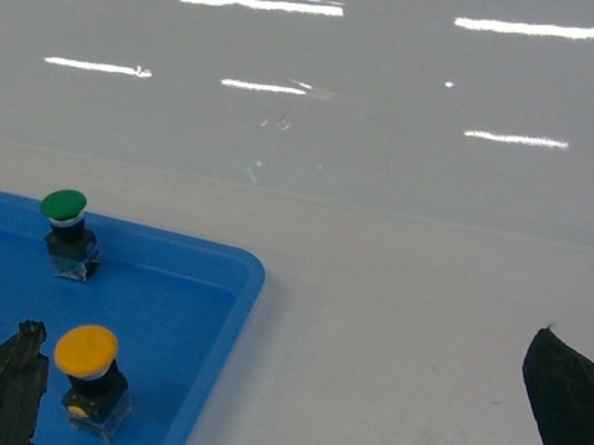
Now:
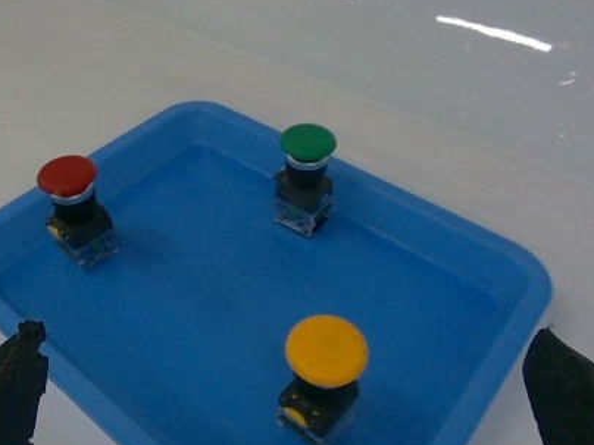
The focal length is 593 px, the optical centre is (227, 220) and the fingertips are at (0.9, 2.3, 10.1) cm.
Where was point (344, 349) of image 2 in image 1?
[98, 345]
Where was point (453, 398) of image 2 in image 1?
[199, 368]
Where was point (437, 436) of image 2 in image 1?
[187, 396]
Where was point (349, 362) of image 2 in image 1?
[102, 352]
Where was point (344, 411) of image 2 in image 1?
[119, 399]
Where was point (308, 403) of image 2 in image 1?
[84, 398]
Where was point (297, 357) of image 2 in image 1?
[63, 360]
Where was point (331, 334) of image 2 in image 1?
[88, 337]
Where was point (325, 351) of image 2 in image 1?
[84, 350]
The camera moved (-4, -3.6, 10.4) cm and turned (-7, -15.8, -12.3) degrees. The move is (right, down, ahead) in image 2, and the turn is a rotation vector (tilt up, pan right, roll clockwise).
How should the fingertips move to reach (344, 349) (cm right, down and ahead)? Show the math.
Same point in image 1: (98, 345)
Lens distortion: small
Without the rotation = (98, 345) rotated by (7, 15.8, 12.3) degrees = (248, 257)
Parallax in x = 248 − 344 = -96 px
Pixels from centre = 248 − 227 = 21 px
Depth = (focal length × move right − pixels from centre × move ahead) ÷ parallax = (593 × (-4) − 21 × 10.4) ÷ (-96) = (-2372 − 218.4) ÷ (-96) = -2590.4 ÷ (-96) = 27.0 cm
Right of the camera = (x − centre x) × depth ÷ focal length = (344 − 227) × 27.0 ÷ 593 = 5.3 cm
Down from the camera = (y − centre y) × depth ÷ focal length = (349 − 220) × 27.0 ÷ 593 = 5.9 cm
Offset = (right, down, depth) − fingertips = (5.3, 5.9, 27.0) − (0.9, 2.3, 10.1) = (4.4, 3.6, 16.9) cm
Is that point where the fingertips would close? no
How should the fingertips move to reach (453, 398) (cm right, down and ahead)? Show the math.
Same point in image 1: (199, 368)
Lens distortion: small
Without the rotation = (199, 368) rotated by (7, 15.8, 12.3) degrees = (339, 303)
Parallax in x = 339 − 453 = -114 px
Pixels from centre = 339 − 227 = 112 px
Depth = (focal length × move right − pixels from centre × move ahead) ÷ parallax = (593 × (-4) − 112 × 10.4) ÷ (-114) = (-2372 − 1164.8) ÷ (-114) = -3536.8 ÷ (-114) = 31.0 cm
Right of the camera = (x − centre x) × depth ÷ focal length = (453 − 227) × 31.0 ÷ 593 = 11.8 cm
Down from the camera = (y − centre y) × depth ÷ focal length = (398 − 220) × 31.0 ÷ 593 = 9.3 cm
Offset = (right, down, depth) − fingertips = (11.8, 9.3, 31.0) − (0.9, 2.3, 10.1) = (10.9, 7.0, 20.9) cm
Is that point where the fingertips would close? no
